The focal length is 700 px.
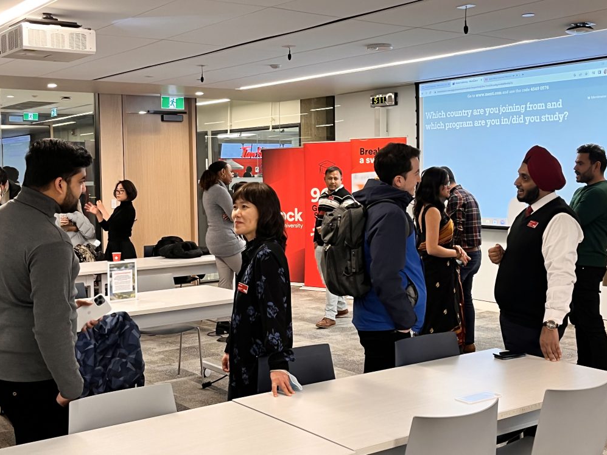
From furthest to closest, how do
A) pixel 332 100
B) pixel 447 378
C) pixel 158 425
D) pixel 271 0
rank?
1. pixel 332 100
2. pixel 271 0
3. pixel 447 378
4. pixel 158 425

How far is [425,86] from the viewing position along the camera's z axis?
380 inches

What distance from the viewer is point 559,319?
10.3 ft

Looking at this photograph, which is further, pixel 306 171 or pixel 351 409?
pixel 306 171

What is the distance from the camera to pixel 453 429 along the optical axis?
7.44ft

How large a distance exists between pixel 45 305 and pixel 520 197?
2.31 meters

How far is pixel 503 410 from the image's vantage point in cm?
257

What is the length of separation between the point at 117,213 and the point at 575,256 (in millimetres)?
5620

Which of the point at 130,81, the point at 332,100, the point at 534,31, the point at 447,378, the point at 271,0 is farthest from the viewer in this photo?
the point at 332,100

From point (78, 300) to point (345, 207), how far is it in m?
1.39

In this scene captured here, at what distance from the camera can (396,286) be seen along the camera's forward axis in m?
3.28

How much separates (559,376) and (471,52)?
4.87m

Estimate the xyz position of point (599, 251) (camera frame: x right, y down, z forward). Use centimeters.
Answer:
(210, 17, 493)

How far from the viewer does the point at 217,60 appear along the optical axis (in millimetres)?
7423

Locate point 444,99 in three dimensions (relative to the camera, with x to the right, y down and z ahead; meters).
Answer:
(1.91, -1.74, 9.44)

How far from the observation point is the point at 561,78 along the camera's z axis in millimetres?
8121

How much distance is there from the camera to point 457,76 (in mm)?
9083

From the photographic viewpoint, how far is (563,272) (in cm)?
317

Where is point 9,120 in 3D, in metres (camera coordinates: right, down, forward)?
(-4.11, -1.50, 9.74)

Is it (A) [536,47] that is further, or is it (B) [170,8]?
(A) [536,47]

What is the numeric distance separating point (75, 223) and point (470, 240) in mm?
4247

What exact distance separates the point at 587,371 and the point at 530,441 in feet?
1.32
